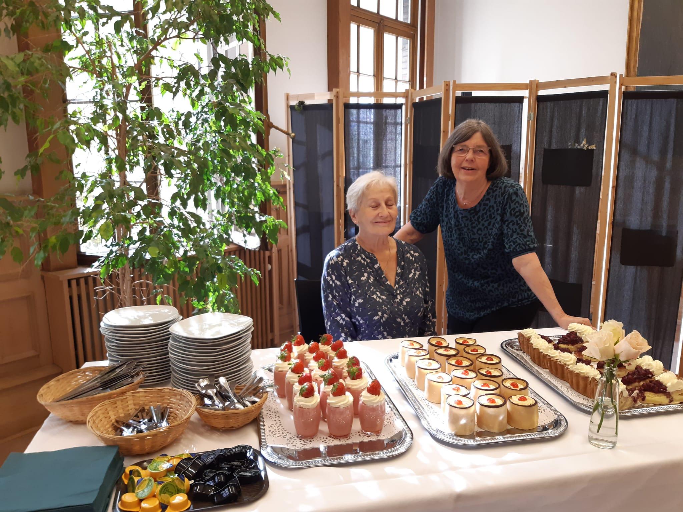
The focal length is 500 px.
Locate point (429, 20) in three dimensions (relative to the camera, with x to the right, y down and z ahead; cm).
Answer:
(95, -257, 548)

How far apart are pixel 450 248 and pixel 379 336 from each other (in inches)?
24.5

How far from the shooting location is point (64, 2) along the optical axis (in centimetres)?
195

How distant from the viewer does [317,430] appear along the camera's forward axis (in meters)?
1.32

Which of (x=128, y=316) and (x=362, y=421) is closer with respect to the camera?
(x=362, y=421)

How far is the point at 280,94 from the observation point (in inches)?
162

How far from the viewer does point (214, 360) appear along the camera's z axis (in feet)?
4.82

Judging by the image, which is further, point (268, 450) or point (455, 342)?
point (455, 342)

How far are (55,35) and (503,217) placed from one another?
8.35 ft

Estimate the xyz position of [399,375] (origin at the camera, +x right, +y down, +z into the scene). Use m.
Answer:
(0.19, 0.39, 1.63)

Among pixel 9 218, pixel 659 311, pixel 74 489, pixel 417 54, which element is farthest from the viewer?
pixel 417 54

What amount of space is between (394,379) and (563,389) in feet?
1.70

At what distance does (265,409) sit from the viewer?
56.7 inches

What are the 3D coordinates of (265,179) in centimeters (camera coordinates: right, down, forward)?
(-33, -34, 220)

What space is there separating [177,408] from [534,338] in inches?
48.2

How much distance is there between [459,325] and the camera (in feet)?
8.03

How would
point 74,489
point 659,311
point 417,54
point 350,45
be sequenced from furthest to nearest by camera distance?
point 417,54 → point 350,45 → point 659,311 → point 74,489

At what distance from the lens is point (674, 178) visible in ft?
10.2

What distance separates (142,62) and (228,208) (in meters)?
0.73

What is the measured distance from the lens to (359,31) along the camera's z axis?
479cm

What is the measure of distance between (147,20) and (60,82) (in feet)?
1.37

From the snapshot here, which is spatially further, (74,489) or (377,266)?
(377,266)

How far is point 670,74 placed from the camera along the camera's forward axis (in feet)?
12.5
